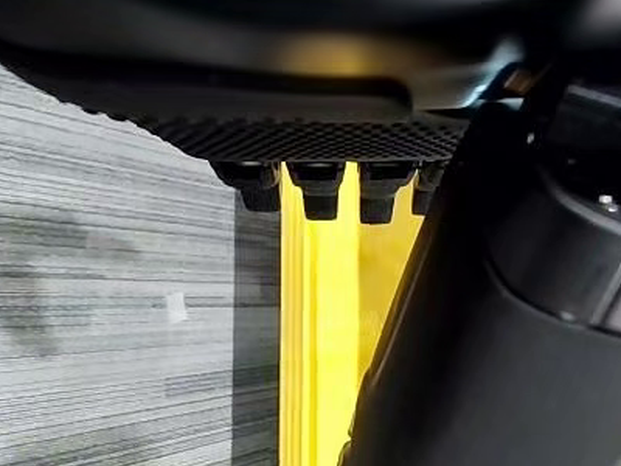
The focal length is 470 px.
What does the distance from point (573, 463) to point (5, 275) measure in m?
0.585

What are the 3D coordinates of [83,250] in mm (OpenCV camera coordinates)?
(-263, 22, 579)

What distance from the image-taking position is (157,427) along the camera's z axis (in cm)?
62.1

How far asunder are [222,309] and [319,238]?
8.54 inches

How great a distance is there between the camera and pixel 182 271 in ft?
2.149

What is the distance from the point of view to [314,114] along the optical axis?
71mm

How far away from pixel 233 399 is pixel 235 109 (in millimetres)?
687

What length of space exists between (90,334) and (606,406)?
0.605 m

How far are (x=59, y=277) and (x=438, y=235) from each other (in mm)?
580

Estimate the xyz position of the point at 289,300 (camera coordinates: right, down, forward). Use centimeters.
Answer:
(-2.4, 8.2, 57.4)

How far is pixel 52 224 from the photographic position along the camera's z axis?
560 millimetres

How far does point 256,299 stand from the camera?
732 millimetres

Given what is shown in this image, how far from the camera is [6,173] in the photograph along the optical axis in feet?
1.759

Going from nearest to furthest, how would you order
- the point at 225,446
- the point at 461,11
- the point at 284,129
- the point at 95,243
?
the point at 461,11, the point at 284,129, the point at 95,243, the point at 225,446

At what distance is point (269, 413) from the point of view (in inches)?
28.98

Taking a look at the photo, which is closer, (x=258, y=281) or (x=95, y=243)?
(x=95, y=243)

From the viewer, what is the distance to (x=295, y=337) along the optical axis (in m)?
0.561

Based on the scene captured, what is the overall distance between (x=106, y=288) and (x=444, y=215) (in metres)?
0.593

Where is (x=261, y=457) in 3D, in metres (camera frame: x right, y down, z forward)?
(-0.074, 0.346, 0.723)

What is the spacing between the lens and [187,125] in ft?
0.270

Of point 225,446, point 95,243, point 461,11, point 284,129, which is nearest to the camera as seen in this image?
point 461,11

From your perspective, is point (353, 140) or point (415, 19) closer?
point (415, 19)
